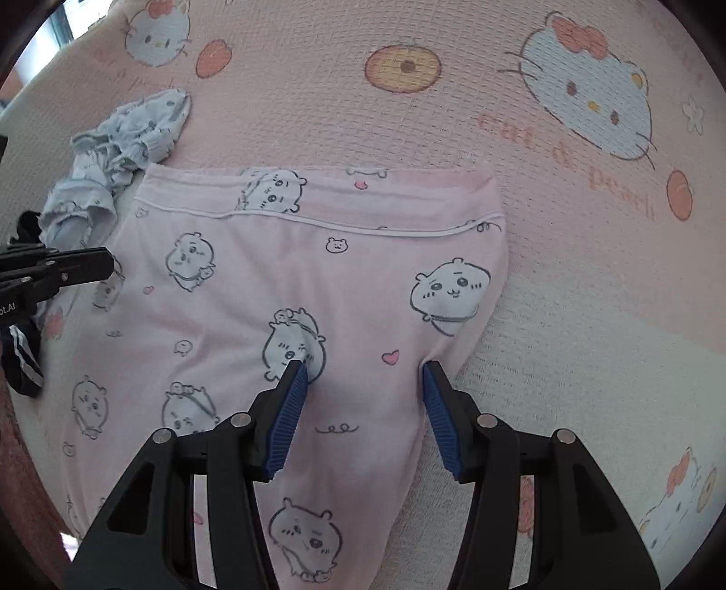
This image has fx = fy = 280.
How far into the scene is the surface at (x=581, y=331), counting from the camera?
0.132 meters from the camera.
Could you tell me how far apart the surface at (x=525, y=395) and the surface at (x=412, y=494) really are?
They're about 0.078 meters apart.
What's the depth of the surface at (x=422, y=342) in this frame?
The camera is 0.122 meters from the surface at (x=422, y=342).
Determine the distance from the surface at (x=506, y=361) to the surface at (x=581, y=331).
It's about 0.059 meters.
